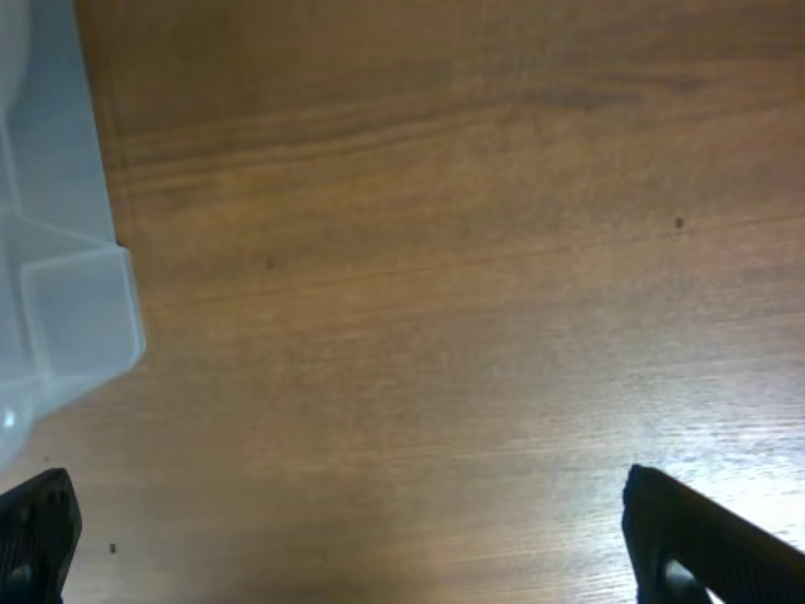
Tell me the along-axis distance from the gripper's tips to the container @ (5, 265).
0.230 m.
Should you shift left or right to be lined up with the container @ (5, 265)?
Left.
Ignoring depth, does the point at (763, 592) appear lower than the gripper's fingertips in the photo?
Yes.
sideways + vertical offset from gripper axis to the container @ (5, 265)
Left 0.201 m, then down 0.044 m.
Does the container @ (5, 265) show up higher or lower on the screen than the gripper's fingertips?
Higher.
